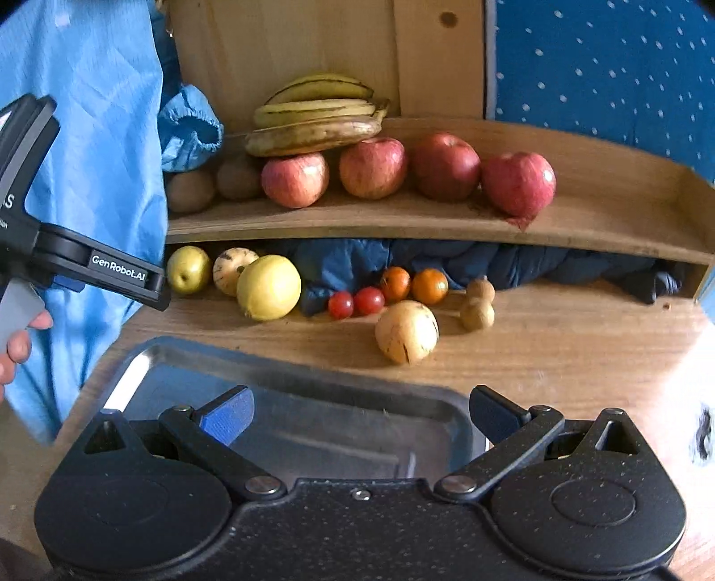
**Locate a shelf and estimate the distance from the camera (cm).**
[402, 221], 28.1 cm

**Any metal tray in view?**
yes

